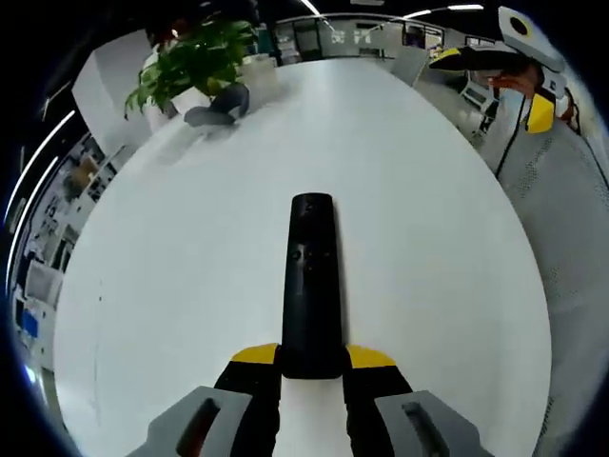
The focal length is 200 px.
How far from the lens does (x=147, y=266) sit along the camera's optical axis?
19.6 centimetres

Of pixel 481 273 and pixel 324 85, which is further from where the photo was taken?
pixel 324 85

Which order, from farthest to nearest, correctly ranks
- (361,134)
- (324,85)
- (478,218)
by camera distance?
(324,85) → (361,134) → (478,218)

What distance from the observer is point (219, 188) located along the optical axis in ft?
0.80

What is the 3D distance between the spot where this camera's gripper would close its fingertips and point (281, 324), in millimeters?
33

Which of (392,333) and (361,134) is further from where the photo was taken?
(361,134)

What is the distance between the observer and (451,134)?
251 mm

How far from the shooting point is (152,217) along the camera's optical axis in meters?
0.25

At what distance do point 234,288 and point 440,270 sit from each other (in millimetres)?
179

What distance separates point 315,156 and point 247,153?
11.3cm

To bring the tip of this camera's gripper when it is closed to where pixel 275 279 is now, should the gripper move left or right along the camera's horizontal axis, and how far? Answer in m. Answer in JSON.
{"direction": "left", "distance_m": 0.030}

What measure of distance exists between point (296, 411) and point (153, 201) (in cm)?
37.8

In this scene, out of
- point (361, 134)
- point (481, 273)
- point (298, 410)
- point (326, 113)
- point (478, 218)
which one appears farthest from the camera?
point (326, 113)

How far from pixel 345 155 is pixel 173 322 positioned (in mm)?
277

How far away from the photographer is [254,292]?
0.528ft

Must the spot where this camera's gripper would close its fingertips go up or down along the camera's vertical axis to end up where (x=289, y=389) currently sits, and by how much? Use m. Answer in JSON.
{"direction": "down", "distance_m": 0.055}

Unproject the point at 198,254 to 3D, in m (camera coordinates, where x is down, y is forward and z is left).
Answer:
(0.012, 0.192, 0.126)

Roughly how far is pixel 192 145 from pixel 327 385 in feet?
1.65

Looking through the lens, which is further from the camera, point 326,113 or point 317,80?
point 317,80

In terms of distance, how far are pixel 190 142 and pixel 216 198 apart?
0.29 metres

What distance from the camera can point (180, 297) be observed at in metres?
0.17

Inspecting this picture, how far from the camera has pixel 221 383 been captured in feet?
0.21

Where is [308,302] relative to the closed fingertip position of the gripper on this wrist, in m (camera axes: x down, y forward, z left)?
(-0.014, -0.004, 0.001)

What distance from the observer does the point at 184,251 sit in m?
0.20

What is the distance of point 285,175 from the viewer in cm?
23.3

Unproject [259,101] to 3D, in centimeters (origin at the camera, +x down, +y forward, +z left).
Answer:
(-37.4, 42.0, 14.6)

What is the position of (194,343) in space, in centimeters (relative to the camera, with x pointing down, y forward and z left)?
(9.0, 14.1, 10.8)
